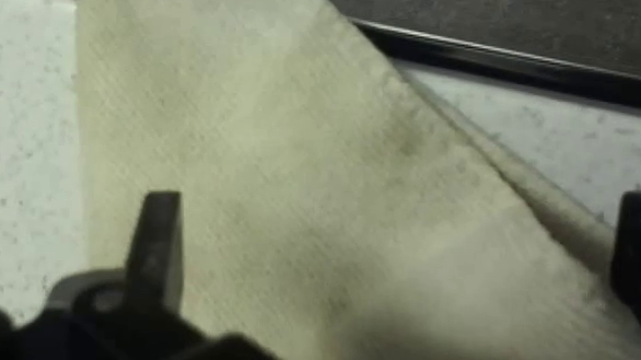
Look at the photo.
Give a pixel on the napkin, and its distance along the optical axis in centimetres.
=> (280, 157), 19.9 centimetres
